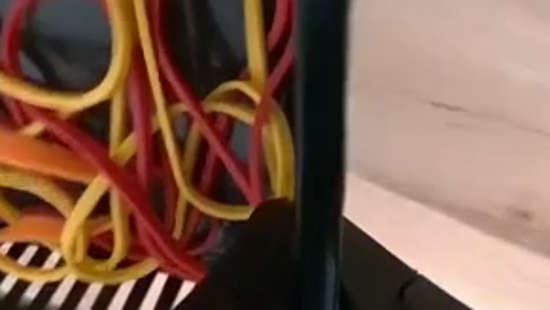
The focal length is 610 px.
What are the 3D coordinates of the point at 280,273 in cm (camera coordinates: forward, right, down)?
(7.8, 0.1, 1.5)

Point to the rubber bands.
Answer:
(36, 82)

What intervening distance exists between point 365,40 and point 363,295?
0.389 feet

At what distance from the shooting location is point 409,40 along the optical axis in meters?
0.172

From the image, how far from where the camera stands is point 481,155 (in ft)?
0.574

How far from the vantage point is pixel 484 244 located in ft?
0.604

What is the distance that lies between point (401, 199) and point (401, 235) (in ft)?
0.041

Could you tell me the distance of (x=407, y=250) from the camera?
0.647ft

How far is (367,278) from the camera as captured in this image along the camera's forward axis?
0.247 ft

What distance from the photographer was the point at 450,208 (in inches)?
7.29

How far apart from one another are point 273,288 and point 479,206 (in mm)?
123

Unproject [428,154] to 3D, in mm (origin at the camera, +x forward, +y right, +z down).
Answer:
(182, 44, 0)

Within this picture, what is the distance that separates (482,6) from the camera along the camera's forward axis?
160 millimetres

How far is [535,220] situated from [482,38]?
0.053 m

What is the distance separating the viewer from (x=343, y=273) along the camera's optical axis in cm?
7.7
